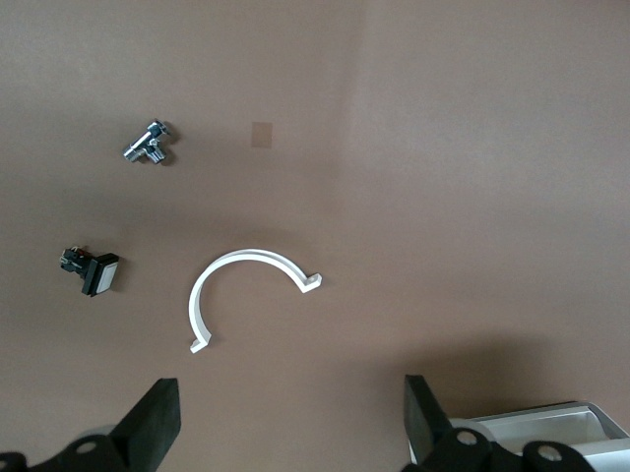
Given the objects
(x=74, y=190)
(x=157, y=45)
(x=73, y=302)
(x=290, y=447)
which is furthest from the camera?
(x=290, y=447)

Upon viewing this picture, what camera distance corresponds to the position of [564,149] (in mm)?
468

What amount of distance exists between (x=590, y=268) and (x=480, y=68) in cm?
30.8

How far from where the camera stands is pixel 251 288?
1.672ft

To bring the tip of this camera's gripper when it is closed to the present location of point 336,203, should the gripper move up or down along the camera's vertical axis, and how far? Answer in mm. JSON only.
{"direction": "up", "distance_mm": 109}

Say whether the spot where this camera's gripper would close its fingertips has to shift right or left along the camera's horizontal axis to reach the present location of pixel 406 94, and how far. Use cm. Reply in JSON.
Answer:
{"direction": "right", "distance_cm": 11.4}

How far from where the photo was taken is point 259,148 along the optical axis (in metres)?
0.460

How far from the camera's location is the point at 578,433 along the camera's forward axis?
0.548 meters

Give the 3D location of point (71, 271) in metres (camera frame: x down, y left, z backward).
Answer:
(0.040, 0.313, -0.480)

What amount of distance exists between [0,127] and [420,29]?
0.501m

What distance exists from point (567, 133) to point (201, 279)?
0.490 metres

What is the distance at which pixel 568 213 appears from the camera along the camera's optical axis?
0.491 meters

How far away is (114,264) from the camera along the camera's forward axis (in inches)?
19.02

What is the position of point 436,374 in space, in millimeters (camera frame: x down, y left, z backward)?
(195, -173, -554)

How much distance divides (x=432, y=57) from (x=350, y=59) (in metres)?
0.094

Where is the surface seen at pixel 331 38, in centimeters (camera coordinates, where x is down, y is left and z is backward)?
(-22.8, -1.5, -42.8)

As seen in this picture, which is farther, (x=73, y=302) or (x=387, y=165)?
(x=73, y=302)

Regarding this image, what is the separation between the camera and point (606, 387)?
567mm

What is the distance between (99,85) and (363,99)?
1.001ft

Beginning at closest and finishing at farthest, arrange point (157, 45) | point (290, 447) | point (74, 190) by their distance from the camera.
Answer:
point (157, 45) < point (74, 190) < point (290, 447)

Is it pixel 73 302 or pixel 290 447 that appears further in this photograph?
pixel 290 447

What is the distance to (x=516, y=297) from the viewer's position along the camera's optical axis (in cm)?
52.3

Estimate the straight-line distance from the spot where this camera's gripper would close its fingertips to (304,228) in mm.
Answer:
333

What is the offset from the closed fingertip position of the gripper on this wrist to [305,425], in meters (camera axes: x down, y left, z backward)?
(0.217, 0.008, -0.409)

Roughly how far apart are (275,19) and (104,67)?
0.201m

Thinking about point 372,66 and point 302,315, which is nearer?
point 372,66

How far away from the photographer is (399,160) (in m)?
0.467
